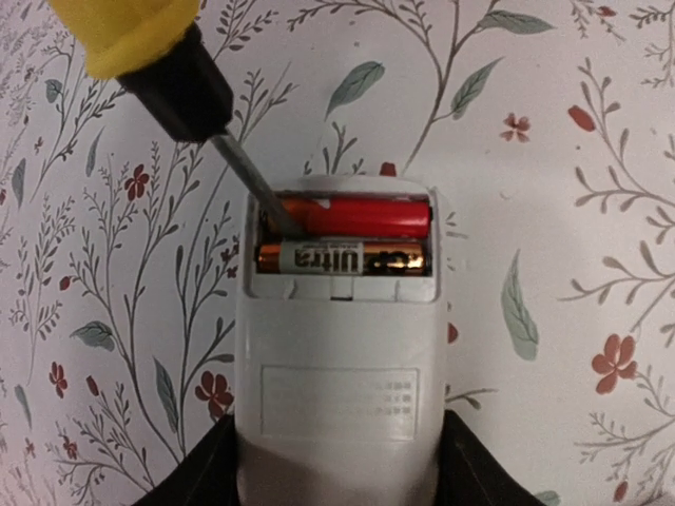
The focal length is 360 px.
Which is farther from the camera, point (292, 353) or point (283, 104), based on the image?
point (283, 104)

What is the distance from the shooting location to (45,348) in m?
0.136

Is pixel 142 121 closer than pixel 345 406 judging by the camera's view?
No

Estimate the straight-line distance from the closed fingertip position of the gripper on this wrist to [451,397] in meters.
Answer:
0.035

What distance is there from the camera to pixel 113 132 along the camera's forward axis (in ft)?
0.455

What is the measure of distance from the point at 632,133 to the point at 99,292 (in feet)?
0.699

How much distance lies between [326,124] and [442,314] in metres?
0.071

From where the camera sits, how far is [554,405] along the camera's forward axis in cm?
8.8

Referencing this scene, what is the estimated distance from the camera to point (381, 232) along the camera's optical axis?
0.088 meters

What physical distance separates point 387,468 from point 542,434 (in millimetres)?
52

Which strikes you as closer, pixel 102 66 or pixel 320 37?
pixel 102 66

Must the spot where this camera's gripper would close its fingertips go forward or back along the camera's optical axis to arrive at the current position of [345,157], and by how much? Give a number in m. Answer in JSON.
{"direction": "forward", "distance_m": 0.018}

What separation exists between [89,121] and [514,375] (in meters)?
0.210

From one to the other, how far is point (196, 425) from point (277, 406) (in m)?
0.055

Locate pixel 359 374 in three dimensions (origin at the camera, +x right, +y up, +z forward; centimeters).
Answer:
(0.6, -2.9, 8.0)

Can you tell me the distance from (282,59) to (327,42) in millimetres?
18

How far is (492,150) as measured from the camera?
0.333 ft

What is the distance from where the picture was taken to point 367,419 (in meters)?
0.078

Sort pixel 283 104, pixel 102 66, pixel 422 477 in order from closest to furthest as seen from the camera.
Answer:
pixel 102 66 → pixel 422 477 → pixel 283 104

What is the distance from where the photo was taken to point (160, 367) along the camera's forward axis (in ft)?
0.387

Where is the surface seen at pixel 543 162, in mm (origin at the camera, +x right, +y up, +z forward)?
(65, 27, 97)

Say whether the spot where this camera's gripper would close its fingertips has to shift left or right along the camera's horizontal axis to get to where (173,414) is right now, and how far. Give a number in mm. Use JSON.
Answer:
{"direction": "left", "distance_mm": 60}

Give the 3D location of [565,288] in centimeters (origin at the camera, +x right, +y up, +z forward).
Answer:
(6.8, -1.2, 9.2)

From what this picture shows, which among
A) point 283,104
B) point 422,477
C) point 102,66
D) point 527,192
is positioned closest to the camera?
point 102,66

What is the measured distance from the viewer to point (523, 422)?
89mm

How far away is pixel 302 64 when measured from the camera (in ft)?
0.393

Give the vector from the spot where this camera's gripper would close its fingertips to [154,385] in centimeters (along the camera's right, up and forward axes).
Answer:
(-6.9, 0.0, 2.4)
